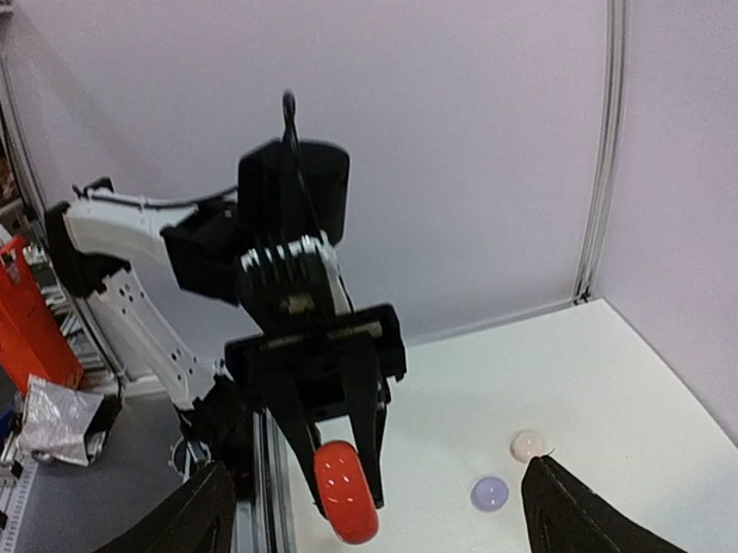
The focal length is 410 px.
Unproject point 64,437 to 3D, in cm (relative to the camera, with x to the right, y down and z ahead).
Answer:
(-54.0, 28.6, 54.2)

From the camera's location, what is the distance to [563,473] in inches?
3.08

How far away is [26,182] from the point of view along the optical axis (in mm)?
479

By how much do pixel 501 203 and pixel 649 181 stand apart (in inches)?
11.38

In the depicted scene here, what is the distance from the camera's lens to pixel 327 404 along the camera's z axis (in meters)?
0.23

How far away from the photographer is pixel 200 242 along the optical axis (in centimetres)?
28.7

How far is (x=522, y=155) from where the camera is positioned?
2.185 ft

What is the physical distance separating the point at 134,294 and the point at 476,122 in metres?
0.57

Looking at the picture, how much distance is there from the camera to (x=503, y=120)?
62.6 cm

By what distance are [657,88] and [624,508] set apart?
0.66 meters

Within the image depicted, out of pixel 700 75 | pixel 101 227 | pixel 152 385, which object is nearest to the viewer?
pixel 101 227

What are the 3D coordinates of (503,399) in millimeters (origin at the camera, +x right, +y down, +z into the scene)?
(220, 202, 622)

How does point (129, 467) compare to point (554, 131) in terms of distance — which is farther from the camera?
point (554, 131)

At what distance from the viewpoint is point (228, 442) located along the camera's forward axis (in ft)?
1.82

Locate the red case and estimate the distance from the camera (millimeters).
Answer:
(346, 492), 145 millimeters

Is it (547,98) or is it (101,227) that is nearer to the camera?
(101,227)

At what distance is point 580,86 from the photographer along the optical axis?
2.004 ft

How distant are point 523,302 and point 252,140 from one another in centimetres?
64.5
